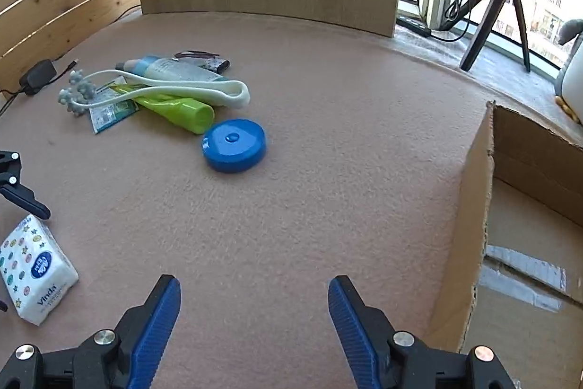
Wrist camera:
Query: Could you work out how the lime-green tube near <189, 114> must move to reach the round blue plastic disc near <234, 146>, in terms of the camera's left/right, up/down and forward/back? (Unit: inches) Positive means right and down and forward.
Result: 1.6, 1.3, -0.7
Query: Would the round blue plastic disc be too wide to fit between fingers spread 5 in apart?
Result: nope
